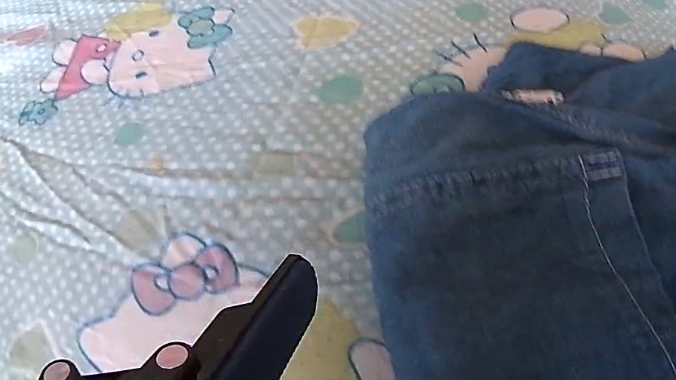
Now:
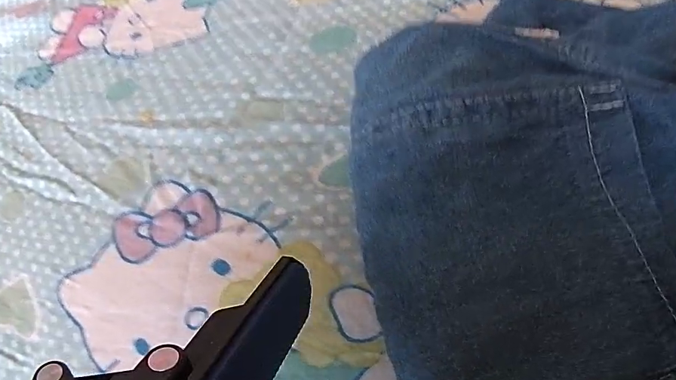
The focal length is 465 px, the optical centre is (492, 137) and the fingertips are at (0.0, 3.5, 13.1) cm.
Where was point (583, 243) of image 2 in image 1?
[582, 303]
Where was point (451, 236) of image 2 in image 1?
[461, 303]
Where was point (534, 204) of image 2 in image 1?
[537, 269]
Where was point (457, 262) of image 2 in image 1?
[467, 326]
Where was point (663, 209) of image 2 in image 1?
[660, 268]
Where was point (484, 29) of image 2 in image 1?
[492, 98]
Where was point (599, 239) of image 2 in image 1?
[597, 298]
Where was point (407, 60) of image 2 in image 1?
[417, 131]
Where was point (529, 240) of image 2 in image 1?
[532, 304]
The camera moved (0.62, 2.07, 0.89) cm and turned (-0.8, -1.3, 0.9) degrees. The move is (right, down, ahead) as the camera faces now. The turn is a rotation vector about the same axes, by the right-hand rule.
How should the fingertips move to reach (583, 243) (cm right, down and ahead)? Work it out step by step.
Match in image 1: (582, 303)
Lens distortion: too large to triangulate
Depth by eye ≈ 12.2 cm
Right of the camera ≈ 2.5 cm
Down from the camera ≈ 2.9 cm
Offset = (right, down, depth) - fingertips = (2.5, 2.9, 12.2) - (0.0, 3.5, 13.1) = (2.5, -0.6, -0.9) cm
Between the fingers? maybe
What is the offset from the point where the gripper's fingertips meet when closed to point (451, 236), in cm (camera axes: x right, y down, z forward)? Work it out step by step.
Match in image 1: (461, 303)
Lens distortion: too large to triangulate
Depth by eye ≈ 12.1 cm
Right of the camera = (x - centre x) × depth / focal length = (451 - 492) × 12.1 / 465 = -1.1 cm
Down from the camera = (y - centre y) × depth / focal length = (236 - 137) × 12.1 / 465 = 2.6 cm
Offset = (right, down, depth) - fingertips = (-1.1, 2.6, 12.1) - (0.0, 3.5, 13.1) = (-1.1, -0.9, -1.0) cm
Between the fingers? maybe
